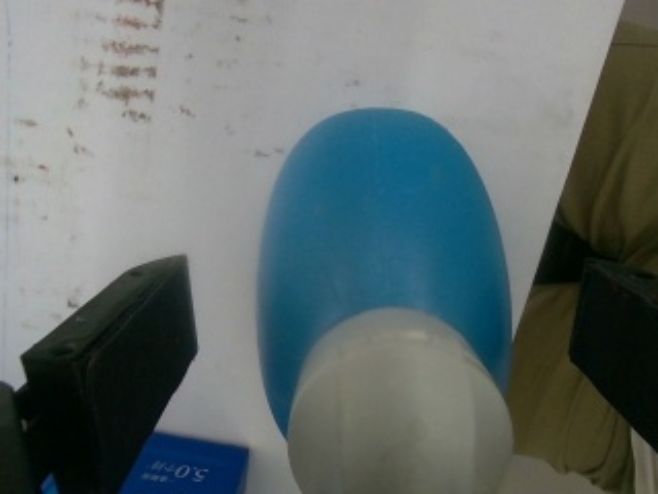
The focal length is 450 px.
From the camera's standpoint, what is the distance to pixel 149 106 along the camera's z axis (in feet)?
0.759

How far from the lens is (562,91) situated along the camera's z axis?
0.726 feet

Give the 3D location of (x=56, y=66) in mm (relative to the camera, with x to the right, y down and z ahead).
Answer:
(-139, -92, 229)

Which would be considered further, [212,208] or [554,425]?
[554,425]

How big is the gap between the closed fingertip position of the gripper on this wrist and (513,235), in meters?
0.155

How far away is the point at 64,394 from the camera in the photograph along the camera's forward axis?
0.062 metres

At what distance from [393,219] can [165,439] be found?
284 mm

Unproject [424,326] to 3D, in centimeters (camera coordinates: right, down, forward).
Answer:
(1.4, 1.2, 6.5)

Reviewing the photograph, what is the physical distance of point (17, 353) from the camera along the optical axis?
26.9cm

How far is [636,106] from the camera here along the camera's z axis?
1.055ft

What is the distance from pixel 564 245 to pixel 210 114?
0.400m

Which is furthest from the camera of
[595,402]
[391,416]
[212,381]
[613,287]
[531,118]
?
[595,402]

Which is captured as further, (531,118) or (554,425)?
(554,425)

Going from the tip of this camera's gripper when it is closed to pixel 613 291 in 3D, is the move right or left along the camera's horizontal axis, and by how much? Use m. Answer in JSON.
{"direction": "right", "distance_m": 0.042}

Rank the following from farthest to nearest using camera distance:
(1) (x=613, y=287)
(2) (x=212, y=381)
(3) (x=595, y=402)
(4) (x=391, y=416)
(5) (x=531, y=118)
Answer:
(3) (x=595, y=402) > (2) (x=212, y=381) > (5) (x=531, y=118) > (1) (x=613, y=287) > (4) (x=391, y=416)

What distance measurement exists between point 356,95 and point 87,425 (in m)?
0.198

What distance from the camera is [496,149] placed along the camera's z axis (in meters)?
0.229

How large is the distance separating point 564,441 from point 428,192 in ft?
1.378

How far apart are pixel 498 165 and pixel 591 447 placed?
1.018 feet

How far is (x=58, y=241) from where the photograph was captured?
9.88 inches

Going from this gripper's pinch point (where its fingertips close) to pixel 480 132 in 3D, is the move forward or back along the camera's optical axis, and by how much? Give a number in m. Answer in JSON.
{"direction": "forward", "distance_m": 0.115}

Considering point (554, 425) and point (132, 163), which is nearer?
point (132, 163)

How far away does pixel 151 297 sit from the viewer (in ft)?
0.266

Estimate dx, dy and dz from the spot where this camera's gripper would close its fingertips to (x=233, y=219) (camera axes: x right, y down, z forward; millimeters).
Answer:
(-64, -23, 131)

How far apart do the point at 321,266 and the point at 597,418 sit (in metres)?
0.413

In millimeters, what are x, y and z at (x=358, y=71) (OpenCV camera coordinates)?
(15, -88, 224)

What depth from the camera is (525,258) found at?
242 mm
